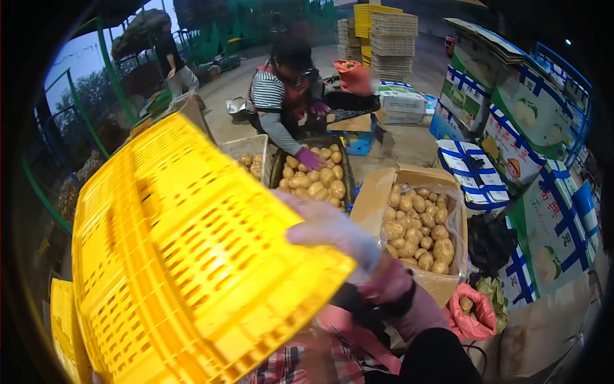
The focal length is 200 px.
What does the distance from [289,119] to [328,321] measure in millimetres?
1058

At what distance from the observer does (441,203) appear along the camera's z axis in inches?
30.16

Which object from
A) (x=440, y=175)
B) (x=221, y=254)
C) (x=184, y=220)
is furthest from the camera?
(x=440, y=175)

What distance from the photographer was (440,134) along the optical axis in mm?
1382

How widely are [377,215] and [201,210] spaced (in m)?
0.563

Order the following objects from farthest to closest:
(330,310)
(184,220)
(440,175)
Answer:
(440,175) > (330,310) > (184,220)

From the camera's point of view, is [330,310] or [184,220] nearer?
[184,220]

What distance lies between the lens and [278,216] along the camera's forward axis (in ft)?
0.761

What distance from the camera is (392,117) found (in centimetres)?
151.7

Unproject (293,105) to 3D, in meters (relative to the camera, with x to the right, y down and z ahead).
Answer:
(-0.138, -0.622, 1.089)

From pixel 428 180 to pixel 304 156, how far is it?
651mm

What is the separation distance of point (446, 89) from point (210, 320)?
1786 mm

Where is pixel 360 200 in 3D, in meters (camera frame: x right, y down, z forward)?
(0.177, -0.028, 0.770)

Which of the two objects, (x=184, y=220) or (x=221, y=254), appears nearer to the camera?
(x=221, y=254)

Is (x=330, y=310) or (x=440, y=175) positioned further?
(x=440, y=175)

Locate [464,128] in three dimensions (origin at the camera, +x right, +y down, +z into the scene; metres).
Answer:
(1.134, -0.596, 1.092)

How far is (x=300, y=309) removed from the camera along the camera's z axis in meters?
0.161

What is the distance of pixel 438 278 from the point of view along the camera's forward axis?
1.594 feet

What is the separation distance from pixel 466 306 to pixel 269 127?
4.364 feet

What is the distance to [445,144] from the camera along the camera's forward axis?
0.869m

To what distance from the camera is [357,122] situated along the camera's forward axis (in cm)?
113.4

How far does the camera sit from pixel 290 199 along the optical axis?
244mm

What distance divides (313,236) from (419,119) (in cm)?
186.0
